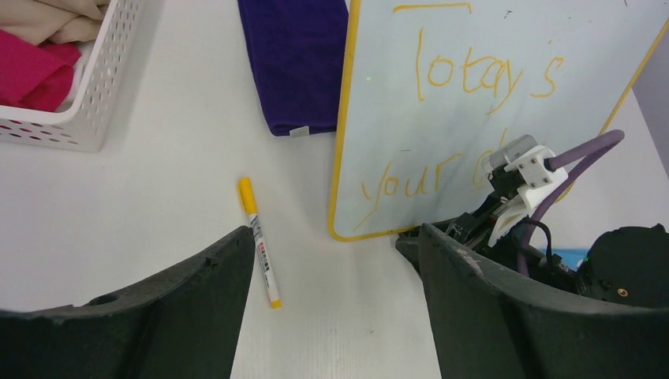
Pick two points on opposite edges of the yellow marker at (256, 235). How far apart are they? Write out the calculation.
Actual span ~ 13.9 cm
Opposite edges: (242, 179), (275, 308)
Span in the image = sqrt((275 - 242)**2 + (308 - 179)**2) = 133 px
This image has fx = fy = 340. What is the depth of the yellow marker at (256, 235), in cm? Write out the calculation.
Distance from the camera = focal length * actual span / span in the image = 340 * 13.9 / 133 = 35.5 cm
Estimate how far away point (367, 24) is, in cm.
25.5
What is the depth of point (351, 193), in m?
0.34
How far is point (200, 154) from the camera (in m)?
0.38
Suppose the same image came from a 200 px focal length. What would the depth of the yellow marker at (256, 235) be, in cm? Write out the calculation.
Distance from the camera = focal length * actual span / span in the image = 200 * 13.9 / 133 = 20.9 cm
